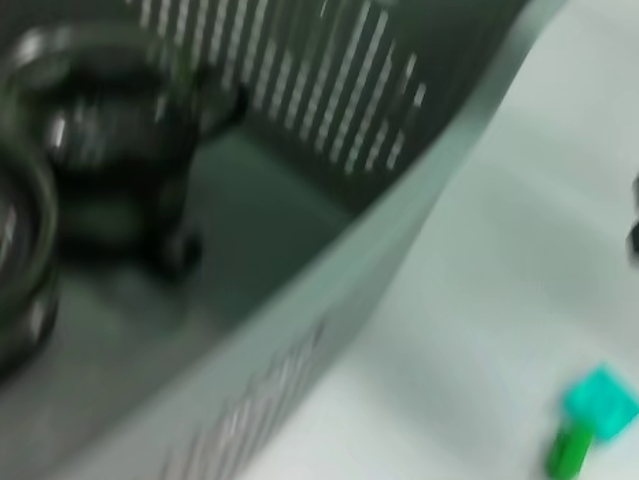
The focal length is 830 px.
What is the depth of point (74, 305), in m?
0.36
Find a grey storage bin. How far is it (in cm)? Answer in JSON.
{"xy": [376, 74], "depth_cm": 38.9}
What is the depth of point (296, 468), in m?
0.34
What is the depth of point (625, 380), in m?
0.44
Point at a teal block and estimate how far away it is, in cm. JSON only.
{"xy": [599, 401], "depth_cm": 40.8}
